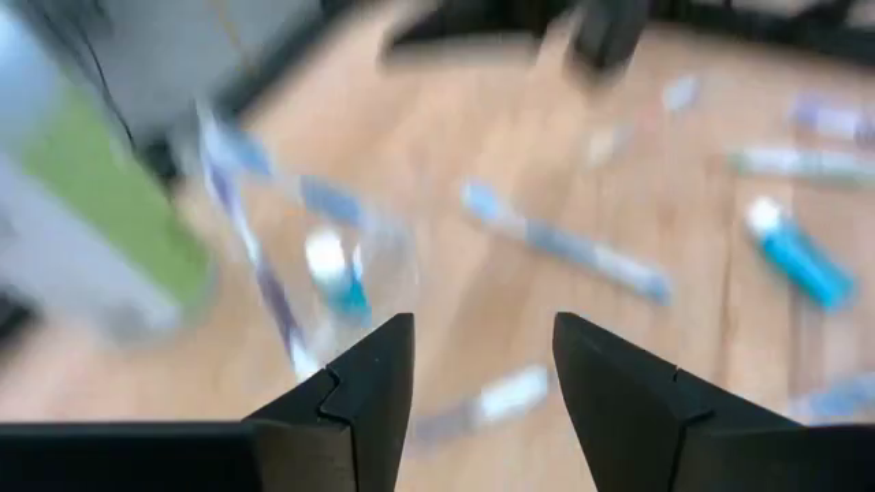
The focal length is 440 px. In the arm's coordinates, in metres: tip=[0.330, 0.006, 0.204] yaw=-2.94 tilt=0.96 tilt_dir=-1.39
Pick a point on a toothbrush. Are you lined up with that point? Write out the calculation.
Toothbrush: at (576, 248)
Spot straight below the gripper: (452, 470)
Offset right in the image ≈ 0.107 m
Offset up in the image ≈ 0.167 m
Image right, in the arm's axes = (cos(yaw), sin(yaw)) = (cos(-2.94), sin(-2.94)) = (-0.980, -0.200)
Image up, in the arm's axes = (-sin(yaw), cos(yaw)) = (0.200, -0.980)
Move = offset right * image right + offset up * image up = 0.107 * (-0.980, -0.200) + 0.167 * (0.200, -0.980) = (-0.071, -0.185) m
Target = tip + move = (0.330, 0.006) + (-0.071, -0.185) = (0.259, -0.179) m
Distance to move = sqrt((-0.071)^2 + (-0.185)^2) = 0.198 m
Lined up (within 0.02 m)? 0.198 >= 0.02, so no
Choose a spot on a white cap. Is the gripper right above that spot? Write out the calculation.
White cap: at (763, 212)
Spot straight below the gripper: (452, 470)
Offset right in the image ≈ 0.262 m
Offset up in the image ≈ 0.188 m
Image right, in the arm's axes = (cos(yaw), sin(yaw)) = (cos(-2.94), sin(-2.94)) = (-0.980, -0.200)
Image up, in the arm's axes = (-sin(yaw), cos(yaw)) = (0.200, -0.980)
Move = offset right * image right + offset up * image up = 0.262 * (-0.980, -0.200) + 0.188 * (0.200, -0.980) = (-0.219, -0.237) m
Target = tip + move = (0.330, 0.006) + (-0.219, -0.237) = (0.111, -0.231) m
Distance to move = sqrt((-0.219)^2 + (-0.237)^2) = 0.323 m
Lined up (within 0.02 m)? 0.323 >= 0.02, so no
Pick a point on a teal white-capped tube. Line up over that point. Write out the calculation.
Teal white-capped tube: at (788, 248)
Spot straight below the gripper: (452, 470)
Offset right in the image ≈ 0.267 m
Offset up in the image ≈ 0.152 m
Image right, in the arm's axes = (cos(yaw), sin(yaw)) = (cos(-2.94), sin(-2.94)) = (-0.980, -0.200)
Image up, in the arm's axes = (-sin(yaw), cos(yaw)) = (0.200, -0.980)
Move = offset right * image right + offset up * image up = 0.267 * (-0.980, -0.200) + 0.152 * (0.200, -0.980) = (-0.231, -0.202) m
Target = tip + move = (0.330, 0.006) + (-0.231, -0.202) = (0.099, -0.196) m
Distance to move = sqrt((-0.231)^2 + (-0.202)^2) = 0.307 m
Lined up before moving (within 0.02 m)? 0.307 >= 0.02, so no
